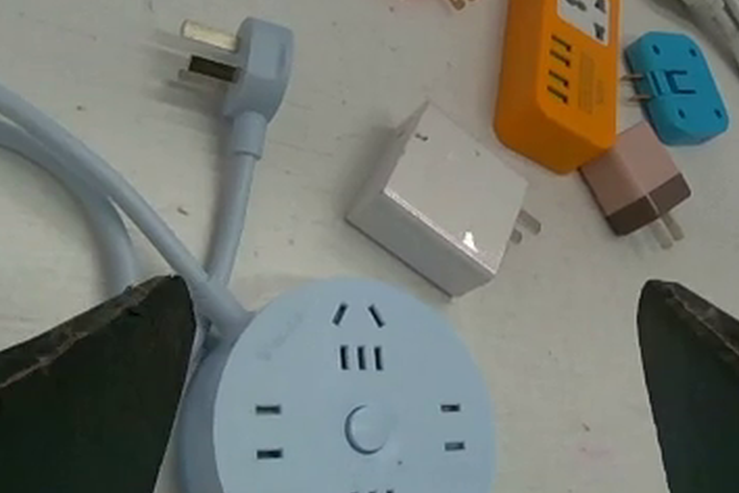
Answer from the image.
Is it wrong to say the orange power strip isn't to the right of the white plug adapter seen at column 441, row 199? yes
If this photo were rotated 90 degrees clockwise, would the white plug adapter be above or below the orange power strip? above
